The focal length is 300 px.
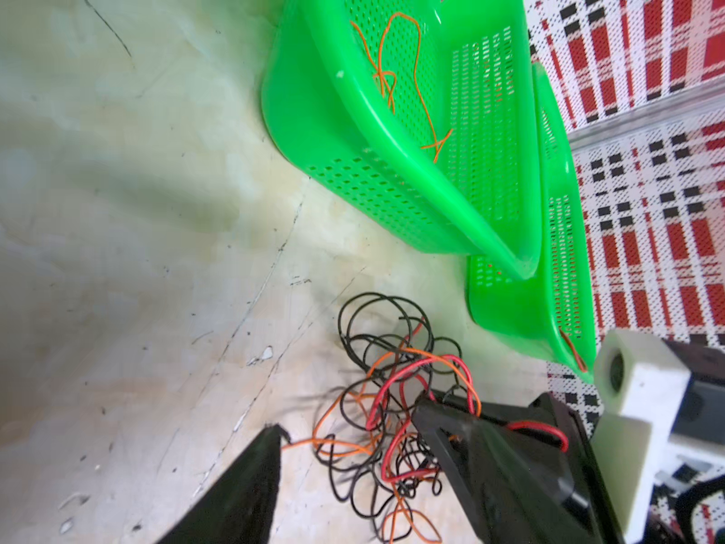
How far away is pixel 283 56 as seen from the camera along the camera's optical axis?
15.0cm

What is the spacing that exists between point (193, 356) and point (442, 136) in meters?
0.326

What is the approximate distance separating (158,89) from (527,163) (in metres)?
0.295

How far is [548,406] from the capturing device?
196mm

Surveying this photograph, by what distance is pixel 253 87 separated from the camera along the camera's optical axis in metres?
0.186

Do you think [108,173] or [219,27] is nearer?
[108,173]

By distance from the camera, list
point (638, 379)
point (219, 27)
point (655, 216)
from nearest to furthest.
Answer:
point (638, 379) → point (219, 27) → point (655, 216)

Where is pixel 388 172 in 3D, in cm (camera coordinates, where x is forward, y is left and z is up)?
(16.1, -1.4, 4.9)

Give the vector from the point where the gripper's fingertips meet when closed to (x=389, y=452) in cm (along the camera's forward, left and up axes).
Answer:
(11.2, -1.5, -6.5)

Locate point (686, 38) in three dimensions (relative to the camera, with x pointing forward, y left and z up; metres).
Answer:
(0.483, -0.541, 0.365)

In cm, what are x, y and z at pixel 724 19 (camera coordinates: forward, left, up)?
(45.0, -56.8, 37.0)

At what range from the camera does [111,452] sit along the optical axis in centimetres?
12.1

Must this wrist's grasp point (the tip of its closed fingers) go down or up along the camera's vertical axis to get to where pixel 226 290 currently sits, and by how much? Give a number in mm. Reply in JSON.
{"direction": "up", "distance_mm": 41}

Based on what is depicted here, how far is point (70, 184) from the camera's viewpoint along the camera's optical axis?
0.401 ft

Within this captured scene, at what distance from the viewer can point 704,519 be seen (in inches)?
18.37

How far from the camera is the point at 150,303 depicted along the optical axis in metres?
0.136

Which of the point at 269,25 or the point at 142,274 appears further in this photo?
the point at 269,25

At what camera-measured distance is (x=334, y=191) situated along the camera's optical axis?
0.687ft

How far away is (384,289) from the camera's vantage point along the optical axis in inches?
10.00

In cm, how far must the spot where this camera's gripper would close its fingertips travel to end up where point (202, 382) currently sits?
9.4

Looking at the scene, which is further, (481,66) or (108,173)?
(481,66)

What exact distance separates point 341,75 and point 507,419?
188mm

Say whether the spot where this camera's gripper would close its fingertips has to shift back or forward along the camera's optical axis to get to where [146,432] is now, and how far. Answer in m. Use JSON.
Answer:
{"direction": "forward", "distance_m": 0.034}

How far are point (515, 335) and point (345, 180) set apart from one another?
25.6cm

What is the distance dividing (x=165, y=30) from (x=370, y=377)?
22.2 centimetres

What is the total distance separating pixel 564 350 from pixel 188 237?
1.059 feet

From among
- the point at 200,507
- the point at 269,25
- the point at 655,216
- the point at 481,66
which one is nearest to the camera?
the point at 200,507
